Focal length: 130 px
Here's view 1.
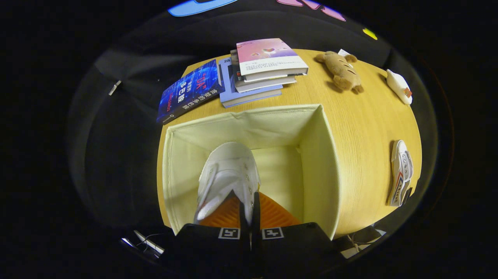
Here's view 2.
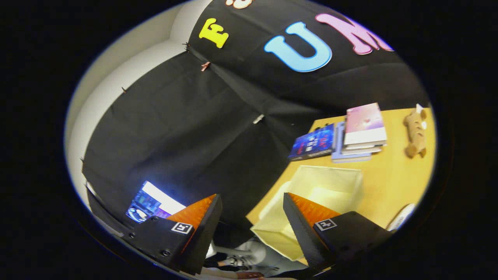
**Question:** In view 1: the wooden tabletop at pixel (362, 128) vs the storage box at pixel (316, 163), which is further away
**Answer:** Looking at the wooden tabletop at pixel (362, 128) and the storage box at pixel (316, 163), the one further back is the wooden tabletop.

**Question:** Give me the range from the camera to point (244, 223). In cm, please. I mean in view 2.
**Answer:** In camera coordinates, point (244, 223) has a depth of 94.3 cm.

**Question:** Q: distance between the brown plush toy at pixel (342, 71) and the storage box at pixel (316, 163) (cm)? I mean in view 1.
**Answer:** The vector from the brown plush toy at pixel (342, 71) to the storage box at pixel (316, 163) has a length of 33.8 cm.

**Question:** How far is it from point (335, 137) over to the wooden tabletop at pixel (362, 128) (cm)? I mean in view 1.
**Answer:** The actual distance between point (335, 137) and the wooden tabletop at pixel (362, 128) is close to 10.4 cm.

